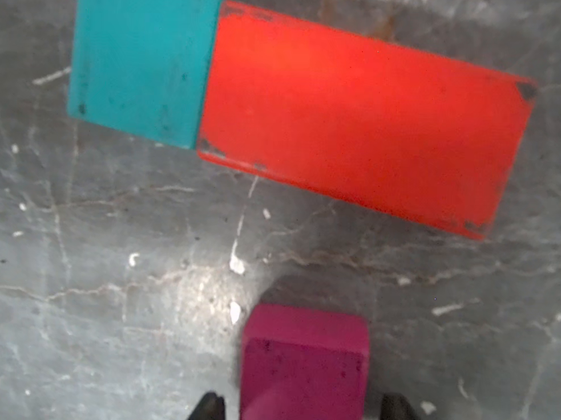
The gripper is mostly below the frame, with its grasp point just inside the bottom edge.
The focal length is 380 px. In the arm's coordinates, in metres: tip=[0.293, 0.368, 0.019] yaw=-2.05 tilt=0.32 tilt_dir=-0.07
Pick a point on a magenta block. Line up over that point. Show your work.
Magenta block: at (305, 352)
Spot straight below the gripper: (310, 410)
Error right in the picture ~ -0.001 m
Error up in the picture ~ 0.019 m
Picture right, in the arm's axes = (cos(yaw), sin(yaw)) = (cos(-2.05), sin(-2.05)) = (-0.461, -0.887)
Picture up, in the arm's axes = (-sin(yaw), cos(yaw)) = (0.887, -0.461)
Move = error right * picture right + error up * picture up = -0.001 * (-0.461, -0.887) + 0.019 * (0.887, -0.461) = (0.017, -0.008) m
Goal = tip + move = (0.293, 0.368) + (0.017, -0.008) = (0.310, 0.360) m
Distance to move = sqrt(0.017**2 + (-0.008)**2) = 0.019 m
Lined up already (within 0.02 m)? 0.019 < 0.02, so yes
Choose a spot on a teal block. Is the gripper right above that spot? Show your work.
Teal block: at (144, 50)
Spot straight below the gripper: (310, 410)
Error right in the picture ~ -0.032 m
Error up in the picture ~ 0.078 m
Picture right, in the arm's axes = (cos(yaw), sin(yaw)) = (cos(-2.05), sin(-2.05)) = (-0.461, -0.887)
Picture up, in the arm's axes = (-sin(yaw), cos(yaw)) = (0.887, -0.461)
Move = error right * picture right + error up * picture up = -0.032 * (-0.461, -0.887) + 0.078 * (0.887, -0.461) = (0.084, -0.008) m
Goal = tip + move = (0.293, 0.368) + (0.084, -0.008) = (0.377, 0.360) m
Distance to move = sqrt(0.084**2 + (-0.008)**2) = 0.084 m
Lined up (within 0.02 m)? 0.084 >= 0.02, so no
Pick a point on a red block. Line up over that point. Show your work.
Red block: at (363, 115)
Spot straight below the gripper: (310, 410)
Error right in the picture ~ 0.011 m
Error up in the picture ~ 0.066 m
Picture right, in the arm's axes = (cos(yaw), sin(yaw)) = (cos(-2.05), sin(-2.05)) = (-0.461, -0.887)
Picture up, in the arm's axes = (-sin(yaw), cos(yaw)) = (0.887, -0.461)
Move = error right * picture right + error up * picture up = 0.011 * (-0.461, -0.887) + 0.066 * (0.887, -0.461) = (0.053, -0.040) m
Goal = tip + move = (0.293, 0.368) + (0.053, -0.040) = (0.346, 0.328) m
Distance to move = sqrt(0.053**2 + (-0.040)**2) = 0.066 m
Lined up already (within 0.02 m)? 0.066 >= 0.02, so no
